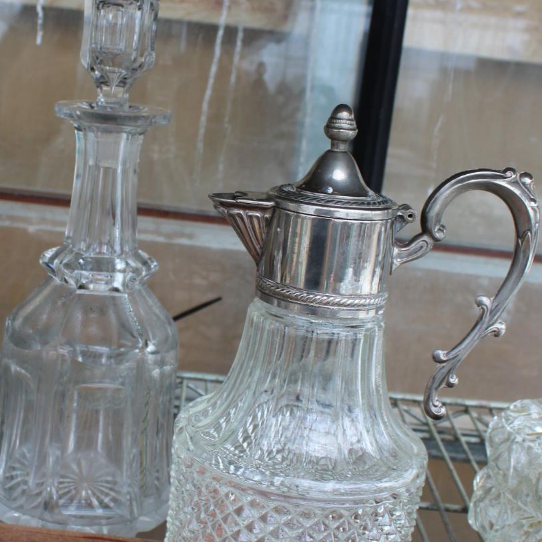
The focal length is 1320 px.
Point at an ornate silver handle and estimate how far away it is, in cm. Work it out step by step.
Position in the image: (514, 276)
Endpoints: (437, 419), (490, 170)
Apparent span = √((490 − 437)² + (419 − 170)²) = 255 px
True span ≈ 11.9 cm
Distance from the camera = focal length × true span ÷ apparent span = 1320 × 11.9 ÷ 255 = 61.6 cm
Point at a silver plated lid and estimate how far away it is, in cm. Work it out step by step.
Position in the image: (334, 178)
Endpoints: (328, 215), (347, 105)
Apparent span = √((347 − 328)² + (215 − 105)²) = 112 px
True span ≈ 5.0 cm
Distance from the camera = focal length × true span ÷ apparent span = 1320 × 5.0 ÷ 112 = 58.9 cm
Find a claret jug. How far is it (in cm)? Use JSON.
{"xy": [316, 416], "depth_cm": 60.5}
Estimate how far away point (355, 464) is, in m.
0.601
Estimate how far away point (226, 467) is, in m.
0.598
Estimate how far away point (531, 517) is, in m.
0.626
